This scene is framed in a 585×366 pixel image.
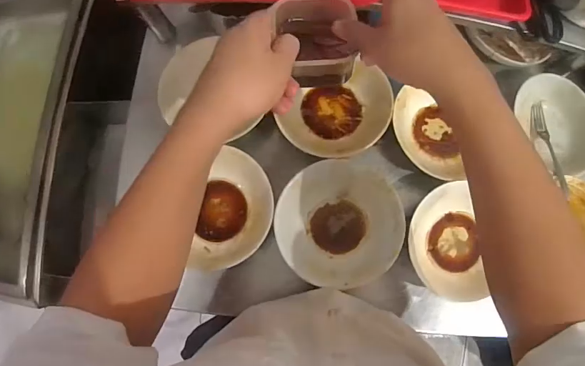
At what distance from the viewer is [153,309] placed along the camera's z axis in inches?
14.08

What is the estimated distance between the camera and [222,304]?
0.61 m

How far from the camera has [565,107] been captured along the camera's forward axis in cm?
57.6

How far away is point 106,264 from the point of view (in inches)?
12.58

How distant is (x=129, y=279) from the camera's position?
32.8 cm

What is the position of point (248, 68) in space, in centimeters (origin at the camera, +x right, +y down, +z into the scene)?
(-3.5, -9.3, 34.8)

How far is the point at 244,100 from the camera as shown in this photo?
0.35 meters

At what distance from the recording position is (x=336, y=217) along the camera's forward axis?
56.1 centimetres

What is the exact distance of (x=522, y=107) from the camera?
0.59 metres

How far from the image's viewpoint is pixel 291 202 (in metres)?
0.55
